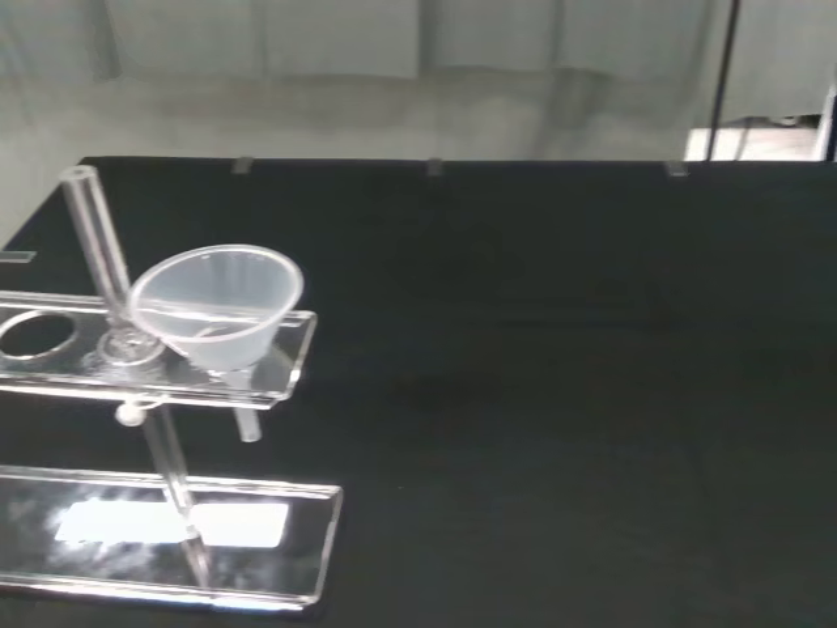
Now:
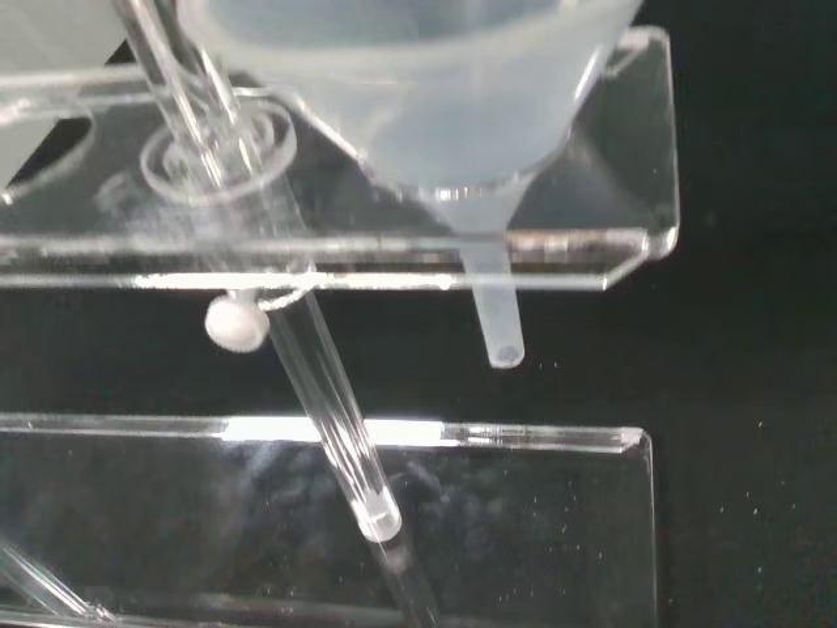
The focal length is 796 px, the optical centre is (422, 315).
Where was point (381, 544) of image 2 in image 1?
[186, 541]
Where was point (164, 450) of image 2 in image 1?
[63, 489]
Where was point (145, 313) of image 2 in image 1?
[54, 405]
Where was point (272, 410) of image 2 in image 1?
[133, 468]
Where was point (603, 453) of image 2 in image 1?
[317, 498]
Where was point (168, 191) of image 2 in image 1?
[110, 360]
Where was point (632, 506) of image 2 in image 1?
[326, 525]
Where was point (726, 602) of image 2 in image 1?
[359, 569]
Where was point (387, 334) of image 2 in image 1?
[210, 428]
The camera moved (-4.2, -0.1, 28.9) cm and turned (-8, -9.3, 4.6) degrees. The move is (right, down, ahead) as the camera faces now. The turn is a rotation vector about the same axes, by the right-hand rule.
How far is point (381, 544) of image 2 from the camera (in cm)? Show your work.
Match in image 1: (186, 541)
Lens distortion: small
With the camera's turn undone = (186, 541) rotated by (8, 9.3, -4.6) degrees = (339, 431)
Disparity in y = 431 - 544 = -113 px
Pixels from centre = 431 - 315 = 116 px
Depth = (focal length * move down - pixels from centre * move ahead) / disparity = (796 * (-0.1) - 116 * 28.9) / (-113) = (-79.6 - 3352.4) / (-113) = -3432 / (-113) = 30.4 cm
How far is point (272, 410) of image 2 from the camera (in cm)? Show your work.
Match in image 1: (133, 468)
Lens distortion: small
With the camera's turn undone = (133, 468) rotated by (8, 9.3, -4.6) degrees = (284, 367)
Disparity in y = 367 - 410 = -43 px
Pixels from centre = 367 - 315 = 52 px
Depth = (focal length * move down - pixels from centre * move ahead) / disparity = (796 * (-0.1) - 52 * 28.9) / (-43) = (-79.6 - 1502.8) / (-43) = -1582.4 / (-43) = 36.8 cm
